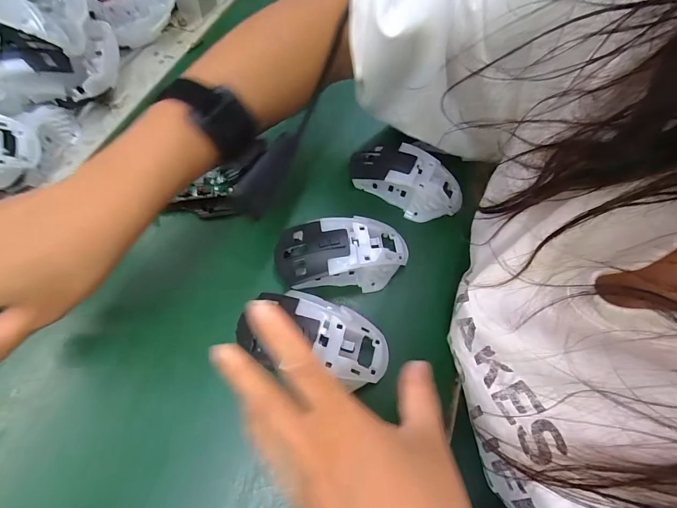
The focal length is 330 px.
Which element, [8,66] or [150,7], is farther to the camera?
[150,7]

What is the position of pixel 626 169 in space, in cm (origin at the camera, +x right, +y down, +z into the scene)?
(13.9, -4.1, 16.1)

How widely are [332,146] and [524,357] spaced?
0.296 m

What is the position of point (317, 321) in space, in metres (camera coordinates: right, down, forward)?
(-0.015, 0.049, 0.242)

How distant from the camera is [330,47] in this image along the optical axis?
0.256 meters

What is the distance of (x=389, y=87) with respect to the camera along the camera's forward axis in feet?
0.872

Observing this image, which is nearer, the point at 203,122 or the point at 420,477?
the point at 420,477

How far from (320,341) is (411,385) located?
0.233 ft

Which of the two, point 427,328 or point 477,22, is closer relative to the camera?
point 477,22

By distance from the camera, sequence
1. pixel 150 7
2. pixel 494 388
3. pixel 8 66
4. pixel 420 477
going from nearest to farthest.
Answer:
pixel 420 477
pixel 494 388
pixel 8 66
pixel 150 7

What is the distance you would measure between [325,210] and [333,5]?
0.163 metres

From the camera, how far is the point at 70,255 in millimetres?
173

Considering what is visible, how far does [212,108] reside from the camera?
204 millimetres

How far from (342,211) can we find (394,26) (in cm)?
16.1

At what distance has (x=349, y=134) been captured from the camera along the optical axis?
37.7cm

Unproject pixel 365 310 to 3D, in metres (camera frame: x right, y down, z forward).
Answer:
(0.026, 0.055, 0.324)

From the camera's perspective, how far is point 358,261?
26.7 cm

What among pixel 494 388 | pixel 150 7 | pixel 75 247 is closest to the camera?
pixel 75 247

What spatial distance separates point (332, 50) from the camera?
0.258 m

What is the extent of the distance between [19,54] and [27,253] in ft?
0.875

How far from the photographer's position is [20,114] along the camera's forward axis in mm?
322

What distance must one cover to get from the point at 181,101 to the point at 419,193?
0.204m

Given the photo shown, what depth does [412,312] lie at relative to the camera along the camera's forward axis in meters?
0.325
